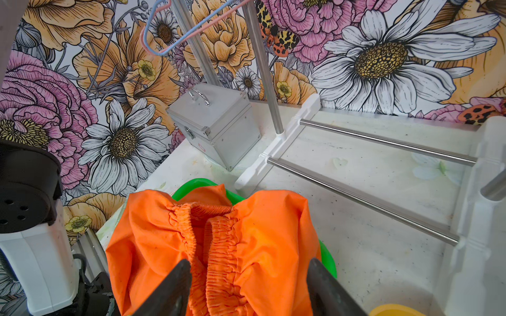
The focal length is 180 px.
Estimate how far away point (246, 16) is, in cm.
31.1
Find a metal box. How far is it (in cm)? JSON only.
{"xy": [218, 126], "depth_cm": 45.8}
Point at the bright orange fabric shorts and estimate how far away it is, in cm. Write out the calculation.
Position in the image: (248, 246)
Endpoints: (106, 249), (320, 250)
Span in the image = √((320 − 106)² + (250 − 249)²) = 214 px
Actual span ≈ 32.9 cm
Depth = focal length × actual span ÷ span in the image = 180 × 32.9 ÷ 214 = 27.7 cm
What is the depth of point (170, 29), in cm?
63.9
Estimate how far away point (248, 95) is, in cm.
79.0
